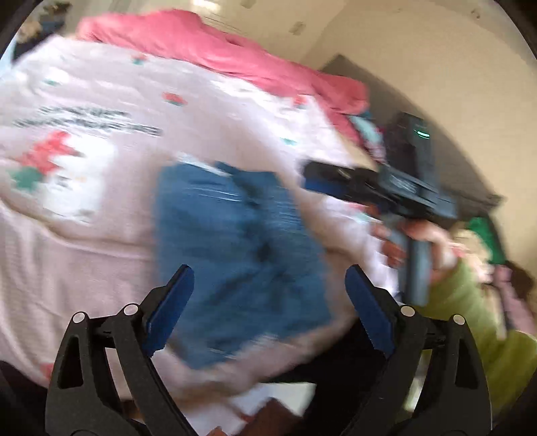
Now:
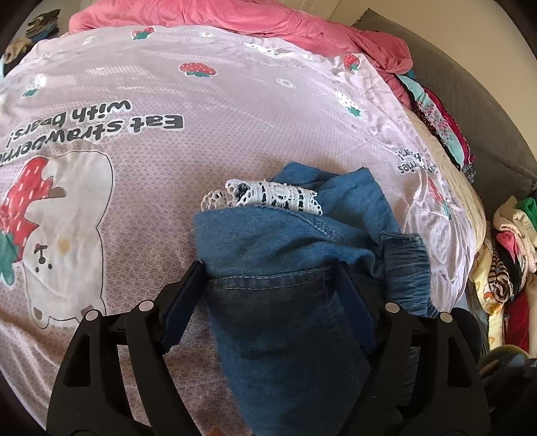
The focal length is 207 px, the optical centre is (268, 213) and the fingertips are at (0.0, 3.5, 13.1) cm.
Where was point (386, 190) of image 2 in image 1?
[293, 193]
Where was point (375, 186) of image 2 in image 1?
[278, 188]
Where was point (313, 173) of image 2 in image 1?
[236, 171]
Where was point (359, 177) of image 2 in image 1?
[266, 176]
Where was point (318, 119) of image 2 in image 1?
[255, 144]
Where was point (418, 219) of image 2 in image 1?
[324, 217]
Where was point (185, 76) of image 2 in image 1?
[166, 102]
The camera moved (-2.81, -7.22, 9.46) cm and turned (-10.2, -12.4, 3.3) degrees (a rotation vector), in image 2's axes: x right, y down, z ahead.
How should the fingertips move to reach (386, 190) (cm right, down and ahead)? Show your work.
In image 1: (293, 193)
Lens distortion: too large to triangulate
Estimated depth ≈ 24.4 cm
Right of the camera ≈ 15.8 cm
Down from the camera ≈ -3.1 cm
Offset = (right, down, depth) - fingertips = (15.8, -3.1, 24.4) - (0.0, 3.5, 13.1) = (15.8, -6.6, 11.3) cm
Between the fingers? no
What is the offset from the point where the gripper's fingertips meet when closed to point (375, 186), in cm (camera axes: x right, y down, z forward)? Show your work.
In image 1: (278, 188)
Lens distortion: too large to triangulate
Estimated depth ≈ 18.4 cm
Right of the camera ≈ 10.6 cm
Down from the camera ≈ -2.7 cm
Offset = (right, down, depth) - fingertips = (10.6, -2.7, 18.4) - (0.0, 3.5, 13.1) = (10.6, -6.2, 5.3) cm
Between the fingers? no
